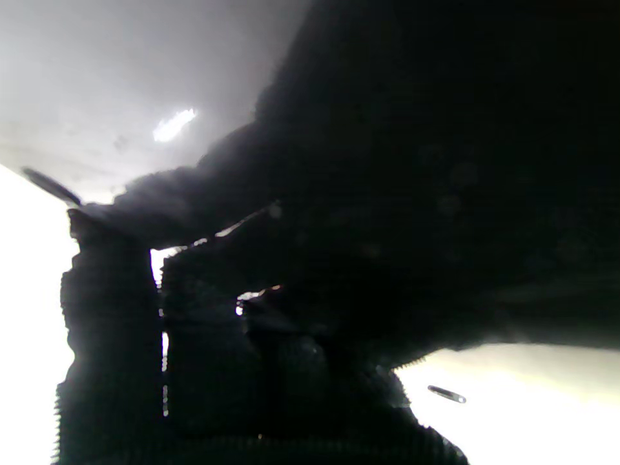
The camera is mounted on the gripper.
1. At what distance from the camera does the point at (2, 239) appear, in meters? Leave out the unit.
0.151
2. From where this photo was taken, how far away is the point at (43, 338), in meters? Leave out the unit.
0.206
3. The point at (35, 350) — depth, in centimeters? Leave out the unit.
20.6
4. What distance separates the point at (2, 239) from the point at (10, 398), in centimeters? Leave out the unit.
12.9
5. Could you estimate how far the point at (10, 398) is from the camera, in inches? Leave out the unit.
8.3
